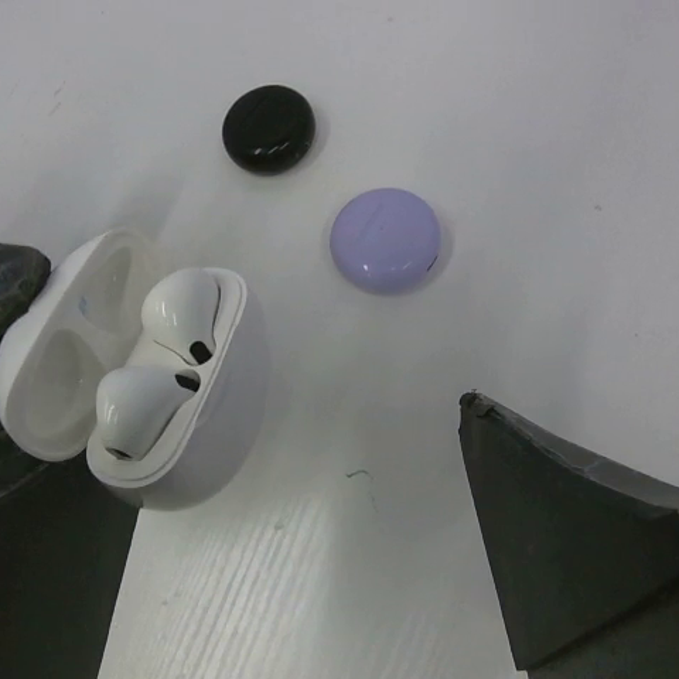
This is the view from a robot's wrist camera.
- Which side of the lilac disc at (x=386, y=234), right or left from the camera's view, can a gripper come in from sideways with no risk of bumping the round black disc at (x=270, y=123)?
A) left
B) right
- B
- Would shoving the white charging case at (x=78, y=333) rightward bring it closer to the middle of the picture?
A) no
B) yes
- B
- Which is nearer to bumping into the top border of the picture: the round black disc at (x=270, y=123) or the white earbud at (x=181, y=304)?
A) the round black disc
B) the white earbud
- A
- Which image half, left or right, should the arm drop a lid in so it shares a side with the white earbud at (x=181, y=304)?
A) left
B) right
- A
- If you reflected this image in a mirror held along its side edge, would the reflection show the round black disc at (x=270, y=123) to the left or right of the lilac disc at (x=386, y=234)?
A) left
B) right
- B
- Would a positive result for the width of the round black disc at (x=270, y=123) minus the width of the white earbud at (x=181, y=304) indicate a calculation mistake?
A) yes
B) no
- B
